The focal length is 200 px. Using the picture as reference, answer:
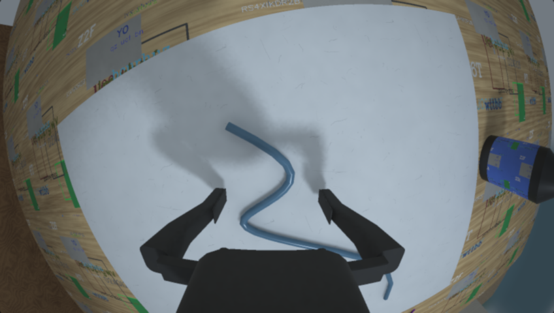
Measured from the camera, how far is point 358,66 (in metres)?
0.140

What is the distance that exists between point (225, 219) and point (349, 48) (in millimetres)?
180

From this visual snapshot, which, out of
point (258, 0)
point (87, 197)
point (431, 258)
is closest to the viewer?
point (258, 0)

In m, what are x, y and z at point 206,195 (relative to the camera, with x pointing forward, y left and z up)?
(0.161, 0.061, -0.034)

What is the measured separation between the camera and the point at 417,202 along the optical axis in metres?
0.166

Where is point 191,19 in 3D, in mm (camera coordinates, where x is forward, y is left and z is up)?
(130, 73, 117)

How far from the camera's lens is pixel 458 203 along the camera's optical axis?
16.9 centimetres

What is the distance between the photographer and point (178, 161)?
155mm

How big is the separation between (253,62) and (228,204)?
118 mm

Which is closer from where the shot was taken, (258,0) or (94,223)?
(258,0)

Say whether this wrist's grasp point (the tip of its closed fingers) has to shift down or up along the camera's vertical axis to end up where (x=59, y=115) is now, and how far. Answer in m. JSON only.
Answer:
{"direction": "up", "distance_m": 0.084}

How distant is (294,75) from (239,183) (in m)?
0.097

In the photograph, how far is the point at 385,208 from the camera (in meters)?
0.166

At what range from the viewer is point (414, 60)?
0.449ft

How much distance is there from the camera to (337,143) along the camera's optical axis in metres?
0.153

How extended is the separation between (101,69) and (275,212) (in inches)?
9.12

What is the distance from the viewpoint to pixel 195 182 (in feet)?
0.521

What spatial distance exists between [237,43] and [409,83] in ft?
0.498

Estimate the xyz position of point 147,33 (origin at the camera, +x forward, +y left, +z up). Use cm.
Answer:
(13.0, 12.0, 11.4)

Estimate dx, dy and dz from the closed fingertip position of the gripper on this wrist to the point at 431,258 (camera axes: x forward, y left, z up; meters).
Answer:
(0.034, -0.215, -0.109)

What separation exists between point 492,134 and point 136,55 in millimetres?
429

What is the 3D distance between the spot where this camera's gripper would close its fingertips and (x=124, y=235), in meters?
0.190

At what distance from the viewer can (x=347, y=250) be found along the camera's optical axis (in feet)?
0.575

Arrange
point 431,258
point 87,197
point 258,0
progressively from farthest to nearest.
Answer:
point 431,258
point 87,197
point 258,0

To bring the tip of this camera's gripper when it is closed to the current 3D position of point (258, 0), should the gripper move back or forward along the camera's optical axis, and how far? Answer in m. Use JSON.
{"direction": "back", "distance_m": 0.025}

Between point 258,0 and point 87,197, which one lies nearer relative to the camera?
point 258,0

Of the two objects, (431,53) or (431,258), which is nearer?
(431,53)
